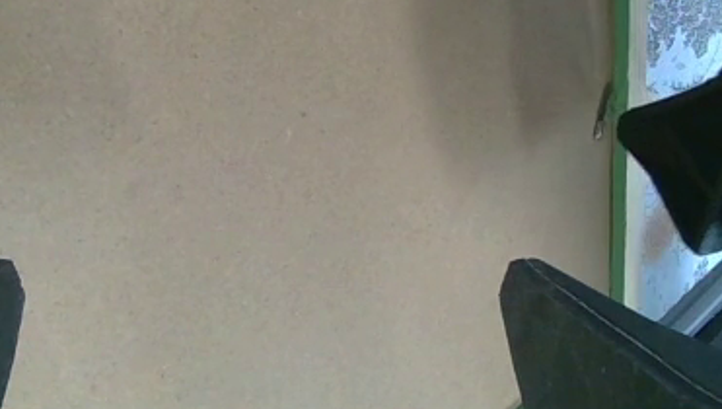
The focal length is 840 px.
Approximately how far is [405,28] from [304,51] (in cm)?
4.5

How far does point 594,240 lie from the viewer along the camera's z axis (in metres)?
0.43

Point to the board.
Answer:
(226,18)

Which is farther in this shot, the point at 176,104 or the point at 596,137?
the point at 596,137

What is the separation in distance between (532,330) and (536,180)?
246 millimetres

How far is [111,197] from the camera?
0.23 m

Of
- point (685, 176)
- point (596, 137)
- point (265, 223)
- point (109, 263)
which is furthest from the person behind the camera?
point (596, 137)

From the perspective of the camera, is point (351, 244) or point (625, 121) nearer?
point (351, 244)

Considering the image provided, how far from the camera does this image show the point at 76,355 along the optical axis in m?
0.24

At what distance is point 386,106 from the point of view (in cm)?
29.7

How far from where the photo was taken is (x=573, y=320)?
12.0 cm

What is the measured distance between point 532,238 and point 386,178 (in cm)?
10.9

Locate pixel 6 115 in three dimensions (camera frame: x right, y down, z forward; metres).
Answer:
(-0.089, -0.022, 0.202)

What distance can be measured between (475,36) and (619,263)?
0.615 feet

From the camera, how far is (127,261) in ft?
0.79

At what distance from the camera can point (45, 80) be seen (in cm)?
20.6

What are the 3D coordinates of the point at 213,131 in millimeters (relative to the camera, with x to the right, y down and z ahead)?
(-45, -22, 248)

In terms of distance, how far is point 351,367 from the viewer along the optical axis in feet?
1.07
